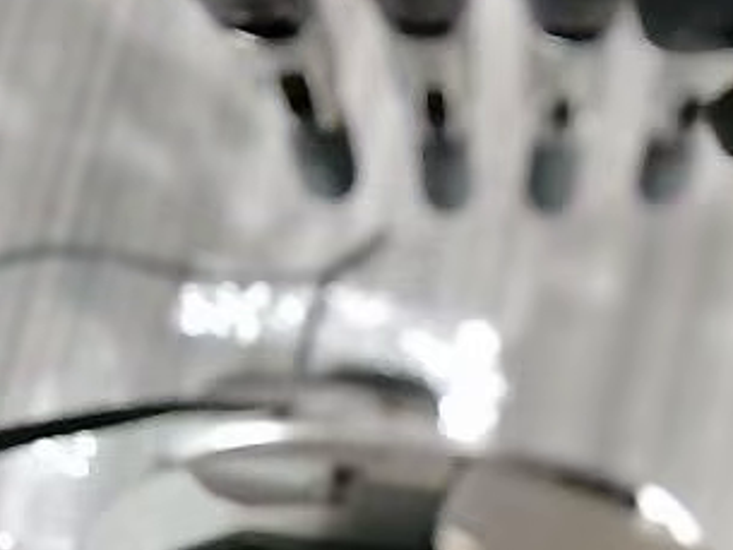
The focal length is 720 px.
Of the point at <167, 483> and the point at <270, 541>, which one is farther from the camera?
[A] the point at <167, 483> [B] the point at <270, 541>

[A] the point at <167, 483>

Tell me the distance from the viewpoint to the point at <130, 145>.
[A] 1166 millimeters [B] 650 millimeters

[B] 650 millimeters

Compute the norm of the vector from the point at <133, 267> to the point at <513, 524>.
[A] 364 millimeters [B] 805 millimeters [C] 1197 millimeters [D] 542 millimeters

[D] 542 millimeters

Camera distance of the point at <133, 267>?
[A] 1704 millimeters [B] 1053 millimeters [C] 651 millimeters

[C] 651 millimeters

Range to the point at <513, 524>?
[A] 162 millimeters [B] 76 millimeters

[A] 162 millimeters

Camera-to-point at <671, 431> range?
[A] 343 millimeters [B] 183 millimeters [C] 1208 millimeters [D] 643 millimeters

[D] 643 millimeters

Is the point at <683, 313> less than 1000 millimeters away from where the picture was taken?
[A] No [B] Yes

[B] Yes

